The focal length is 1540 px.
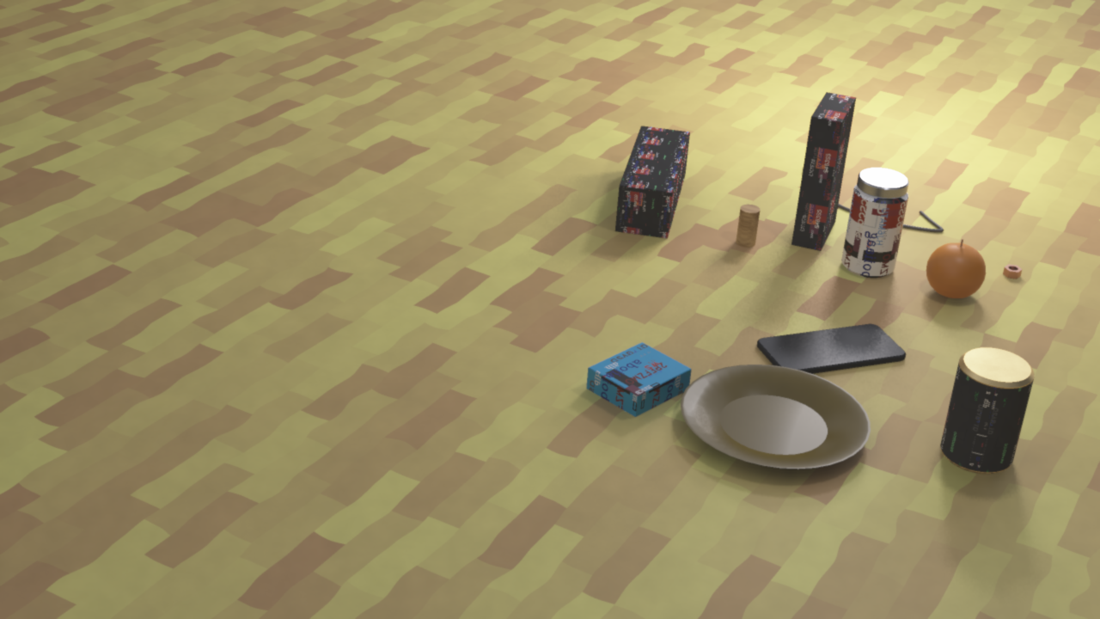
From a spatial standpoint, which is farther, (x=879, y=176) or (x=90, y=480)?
(x=879, y=176)

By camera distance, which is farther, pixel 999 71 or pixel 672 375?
pixel 999 71

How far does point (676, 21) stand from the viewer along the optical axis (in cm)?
276.0

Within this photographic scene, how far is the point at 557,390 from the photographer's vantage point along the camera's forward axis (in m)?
1.65

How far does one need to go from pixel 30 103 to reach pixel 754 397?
121.2 cm

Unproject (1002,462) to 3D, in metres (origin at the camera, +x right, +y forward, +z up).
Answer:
(0.457, 1.554, -0.154)

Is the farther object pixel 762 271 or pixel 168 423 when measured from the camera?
pixel 762 271

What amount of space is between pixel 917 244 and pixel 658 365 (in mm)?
535

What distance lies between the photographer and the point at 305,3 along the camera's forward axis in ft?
8.93

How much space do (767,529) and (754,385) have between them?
0.24 metres

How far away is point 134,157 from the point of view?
6.911ft

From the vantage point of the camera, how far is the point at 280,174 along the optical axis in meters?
2.09

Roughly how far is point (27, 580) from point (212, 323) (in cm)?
46.2

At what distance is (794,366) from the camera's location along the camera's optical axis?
1.71 metres

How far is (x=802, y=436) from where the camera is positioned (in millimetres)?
1595

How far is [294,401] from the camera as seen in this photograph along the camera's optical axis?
63.06 inches

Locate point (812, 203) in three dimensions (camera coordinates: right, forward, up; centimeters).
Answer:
(33.4, 195.7, 13.5)
